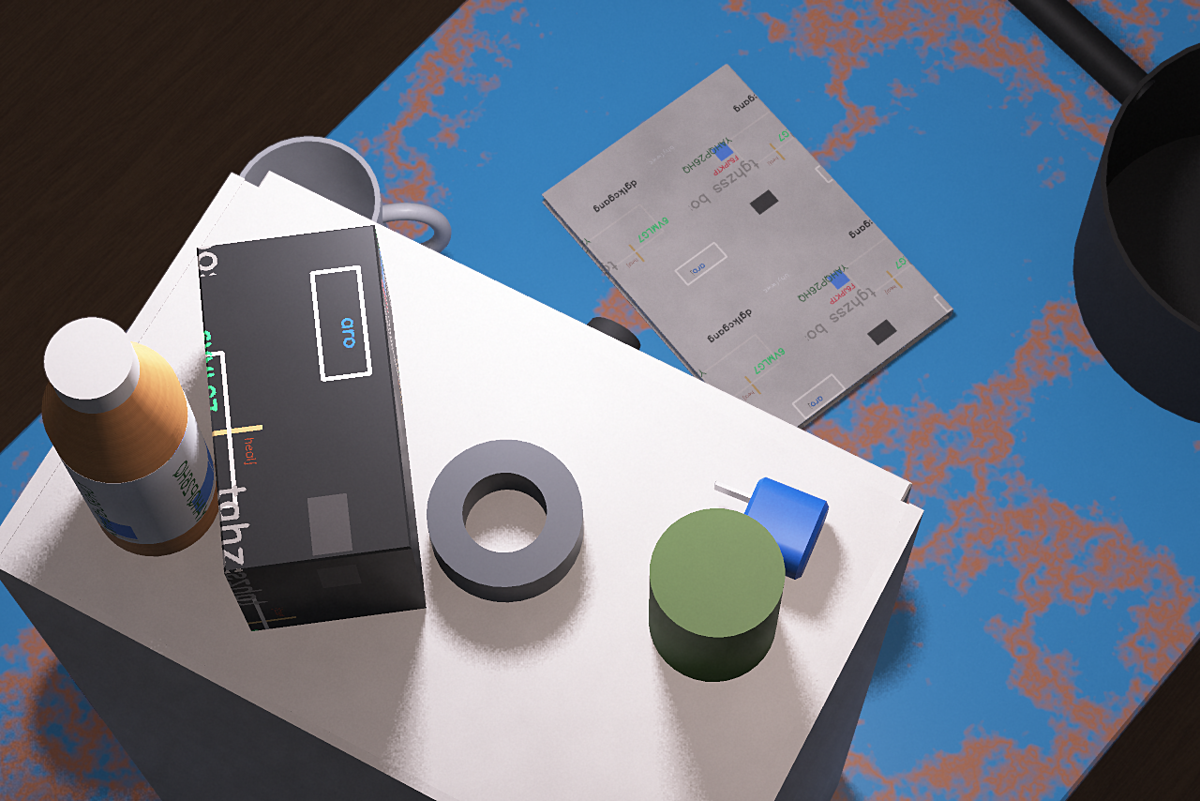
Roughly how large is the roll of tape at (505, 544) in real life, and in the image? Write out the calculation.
Real span ~ 6.2 cm
Opposite edges: (505, 439), (505, 601)
Span in the image = 601 - 439 = 162 px
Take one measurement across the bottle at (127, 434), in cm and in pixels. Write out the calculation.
Real span ~ 4.8 cm
Opposite edges: (66, 468), (187, 402)
Span in the image = sqrt((187 - 66)**2 + (468 - 402)**2) = 138 px
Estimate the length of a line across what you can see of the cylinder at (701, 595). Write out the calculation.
Real span ~ 4.7 cm
Opposite edges: (649, 595), (781, 595)
Span in the image = 781 - 649 = 132 px
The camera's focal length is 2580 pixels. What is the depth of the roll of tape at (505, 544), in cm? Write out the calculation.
Distance = focal length * real span / span in the image = 2580 * 6.2 / 162 = 98.7 cm
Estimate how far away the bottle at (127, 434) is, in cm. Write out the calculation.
Distance = focal length * real span / span in the image = 2580 * 4.8 / 138 = 89.7 cm
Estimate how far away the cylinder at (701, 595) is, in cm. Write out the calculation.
Distance = focal length * real span / span in the image = 2580 * 4.7 / 132 = 91.9 cm
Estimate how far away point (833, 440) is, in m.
1.48
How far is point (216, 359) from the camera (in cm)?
94.1
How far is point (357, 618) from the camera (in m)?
0.98
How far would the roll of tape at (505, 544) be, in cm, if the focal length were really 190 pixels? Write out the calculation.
Distance = focal length * real span / span in the image = 190 * 6.2 / 162 = 7.3 cm
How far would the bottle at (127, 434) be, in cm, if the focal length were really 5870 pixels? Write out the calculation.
Distance = focal length * real span / span in the image = 5870 * 4.8 / 138 = 204.2 cm
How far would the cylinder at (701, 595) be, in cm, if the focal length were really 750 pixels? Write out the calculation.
Distance = focal length * real span / span in the image = 750 * 4.7 / 132 = 26.7 cm
